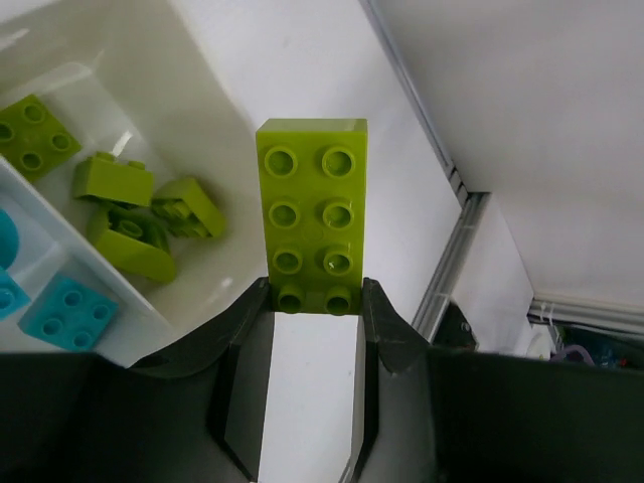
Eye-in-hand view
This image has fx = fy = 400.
Prompt: i need the depth for the surface at (554, 147)
Roughly is fine.
Response: 47cm

Prompt: How much distance separates the camera from the surface at (608, 316)? Roughly is fine.
Response: 66cm

Prompt: Which is at less depth: the surface at (444, 131) or the surface at (131, 244)?
Response: the surface at (131, 244)

Prompt: I want to know how far the surface at (495, 341) is from the surface at (279, 449). Roughly is fine.
Response: 63cm

